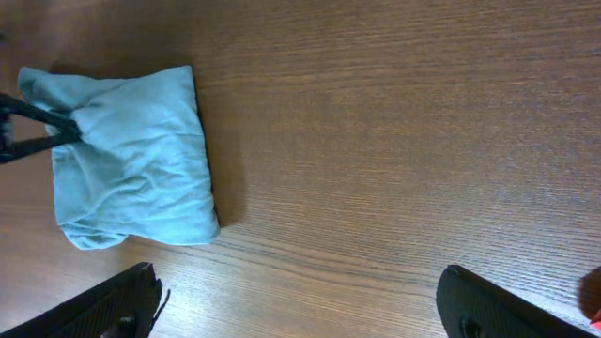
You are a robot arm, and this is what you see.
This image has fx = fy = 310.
Q: Is the cloth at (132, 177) inside 0.54 metres of the manipulator's finger tips? True or false?
A: True
